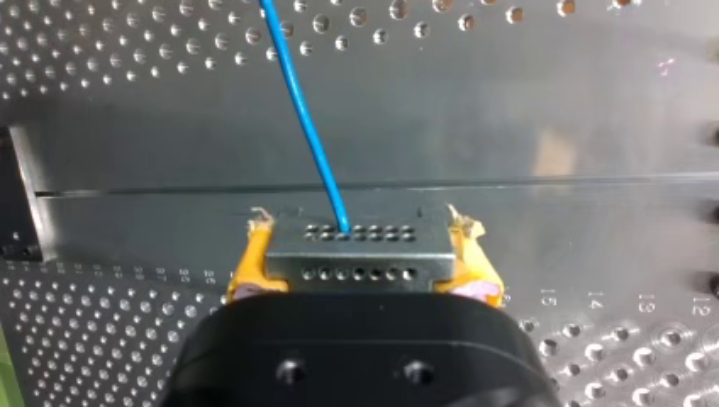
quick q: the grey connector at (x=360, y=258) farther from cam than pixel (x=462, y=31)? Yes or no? No.
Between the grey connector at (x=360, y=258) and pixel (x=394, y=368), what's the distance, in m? 0.041
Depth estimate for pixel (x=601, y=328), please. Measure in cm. 22.9
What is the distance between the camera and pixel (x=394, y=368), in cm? 7.2
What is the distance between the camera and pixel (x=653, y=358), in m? 0.223
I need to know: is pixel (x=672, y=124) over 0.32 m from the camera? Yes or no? No.
